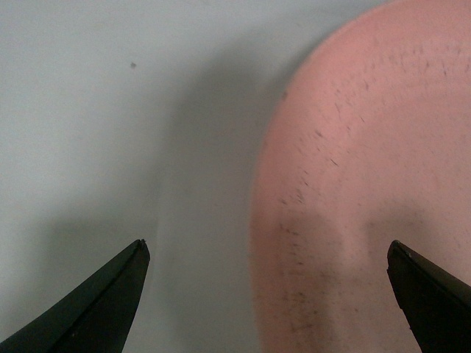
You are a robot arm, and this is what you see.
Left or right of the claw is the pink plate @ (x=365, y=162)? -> right
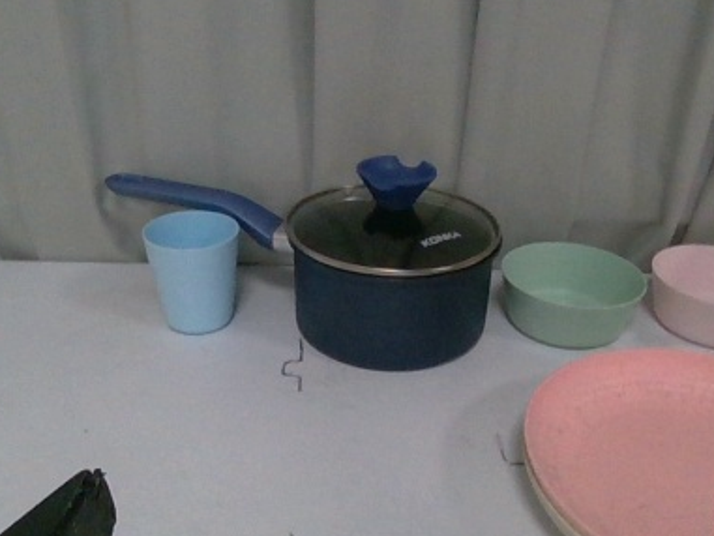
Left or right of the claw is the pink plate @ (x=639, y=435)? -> right
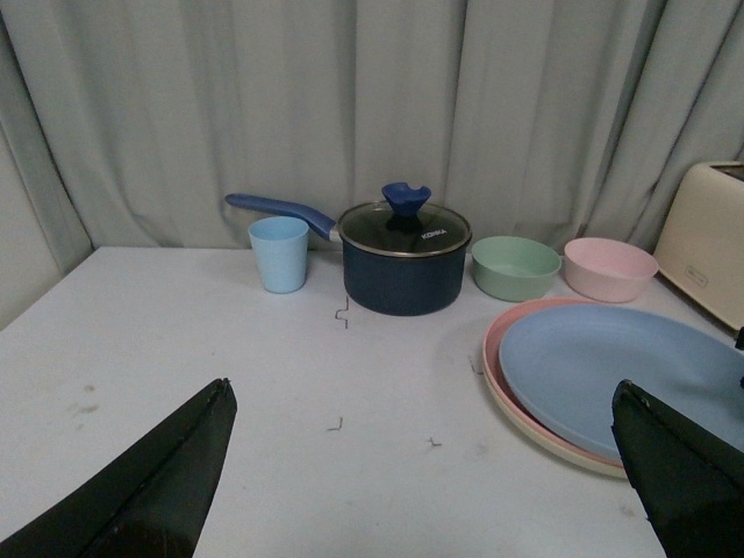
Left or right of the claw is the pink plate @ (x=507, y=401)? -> right
